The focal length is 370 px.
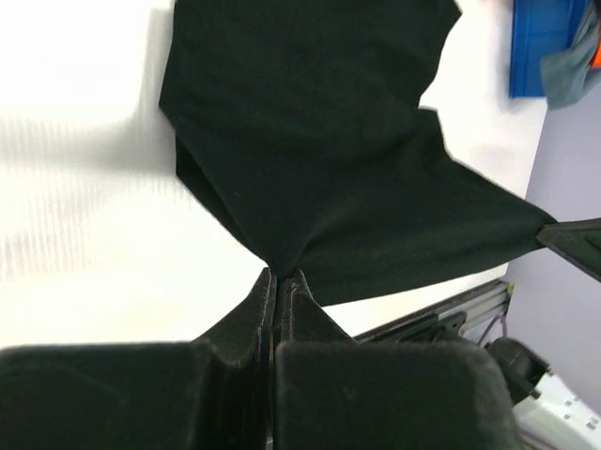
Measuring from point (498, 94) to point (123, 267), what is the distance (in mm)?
535

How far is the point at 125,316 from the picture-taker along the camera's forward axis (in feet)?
0.817

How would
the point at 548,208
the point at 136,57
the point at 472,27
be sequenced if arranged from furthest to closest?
the point at 548,208, the point at 472,27, the point at 136,57

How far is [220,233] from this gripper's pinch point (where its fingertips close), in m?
0.145

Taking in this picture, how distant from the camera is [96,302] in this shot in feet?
0.768

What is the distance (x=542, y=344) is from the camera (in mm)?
746

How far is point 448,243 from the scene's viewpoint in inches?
10.83

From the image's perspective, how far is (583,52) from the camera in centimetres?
45.7

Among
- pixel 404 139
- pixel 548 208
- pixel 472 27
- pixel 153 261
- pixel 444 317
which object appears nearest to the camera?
pixel 153 261

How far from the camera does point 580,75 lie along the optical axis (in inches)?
18.68

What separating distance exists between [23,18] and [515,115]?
0.625 m

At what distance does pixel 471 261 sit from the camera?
291 mm

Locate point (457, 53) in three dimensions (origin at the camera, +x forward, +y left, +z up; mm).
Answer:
(431, -183, 208)

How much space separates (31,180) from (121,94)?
6.9cm

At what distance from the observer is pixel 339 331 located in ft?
0.266

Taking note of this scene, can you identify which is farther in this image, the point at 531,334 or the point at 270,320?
the point at 531,334

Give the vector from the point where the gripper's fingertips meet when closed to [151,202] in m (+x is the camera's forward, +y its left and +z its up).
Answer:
(0.092, 0.093, 0.036)

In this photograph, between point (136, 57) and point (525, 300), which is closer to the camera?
point (136, 57)

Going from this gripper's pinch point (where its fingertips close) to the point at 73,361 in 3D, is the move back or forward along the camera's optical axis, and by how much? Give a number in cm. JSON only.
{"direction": "back", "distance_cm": 11.7}

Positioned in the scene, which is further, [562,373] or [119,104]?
[562,373]

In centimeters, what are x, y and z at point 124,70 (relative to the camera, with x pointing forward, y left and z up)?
(21.1, 10.4, 9.2)

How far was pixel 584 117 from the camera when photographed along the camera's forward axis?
65.1 centimetres

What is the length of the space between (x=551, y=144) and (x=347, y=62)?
1.876ft

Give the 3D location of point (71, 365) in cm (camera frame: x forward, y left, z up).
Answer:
(3.2, 2.0, -1.2)

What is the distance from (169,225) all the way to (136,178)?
39 millimetres

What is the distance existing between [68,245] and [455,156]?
0.449m

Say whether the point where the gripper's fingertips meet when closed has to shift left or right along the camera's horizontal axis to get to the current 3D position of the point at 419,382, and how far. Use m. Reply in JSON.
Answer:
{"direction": "right", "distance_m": 0.016}
